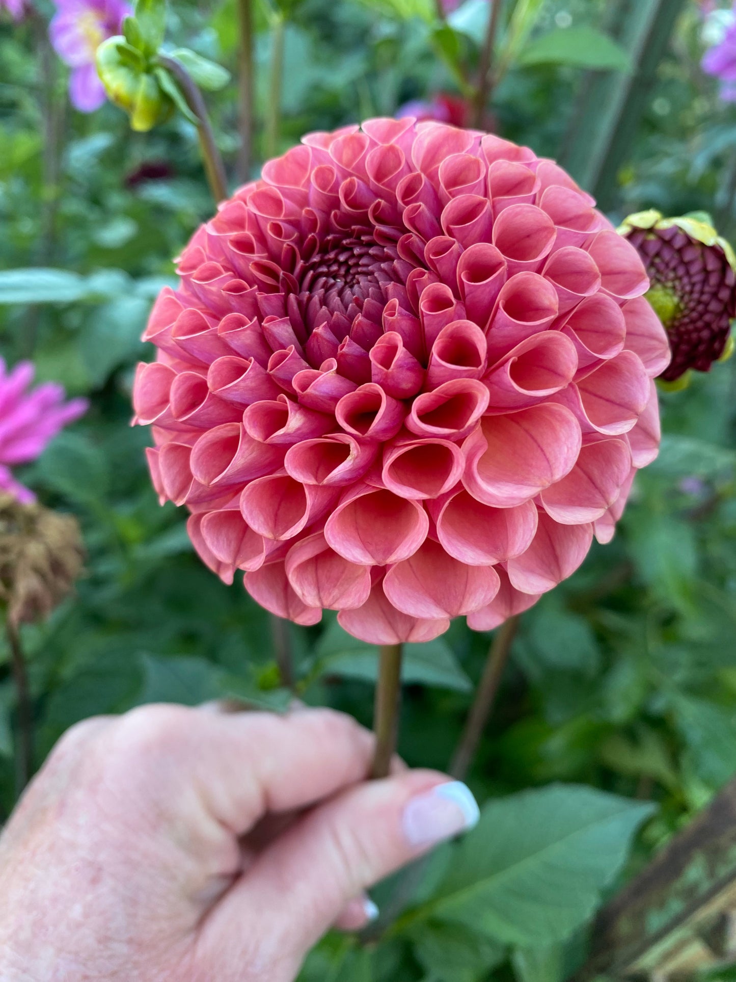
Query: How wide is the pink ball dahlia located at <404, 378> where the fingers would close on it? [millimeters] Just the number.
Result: 95
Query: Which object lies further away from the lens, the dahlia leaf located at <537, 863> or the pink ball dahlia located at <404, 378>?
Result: dahlia leaf
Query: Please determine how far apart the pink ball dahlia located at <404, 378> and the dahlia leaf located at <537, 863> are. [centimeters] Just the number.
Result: 17.1
